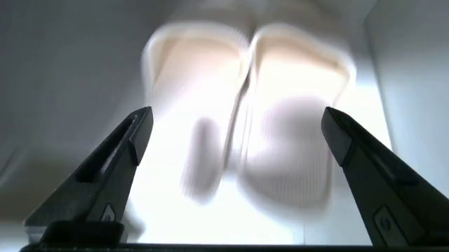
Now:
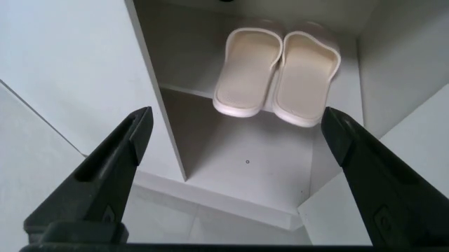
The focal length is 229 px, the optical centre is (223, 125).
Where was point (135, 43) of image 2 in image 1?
out of view
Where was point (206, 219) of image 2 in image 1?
out of view
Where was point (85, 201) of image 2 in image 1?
on the gripper
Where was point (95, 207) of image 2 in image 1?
on the gripper
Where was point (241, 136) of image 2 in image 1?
hidden
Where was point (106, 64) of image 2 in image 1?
out of view
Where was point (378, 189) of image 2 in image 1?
on the gripper
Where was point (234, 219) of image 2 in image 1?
out of view
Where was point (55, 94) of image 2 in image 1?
out of view
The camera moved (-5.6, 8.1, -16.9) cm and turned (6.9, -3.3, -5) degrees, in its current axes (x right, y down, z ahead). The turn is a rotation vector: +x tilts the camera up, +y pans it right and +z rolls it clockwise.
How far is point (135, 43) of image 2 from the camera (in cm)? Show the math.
Match in image 1: out of view, so can't triangulate
Depth: about 22.3 cm
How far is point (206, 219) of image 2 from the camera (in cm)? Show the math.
Match in image 1: out of view, so can't triangulate
Depth: about 62.8 cm
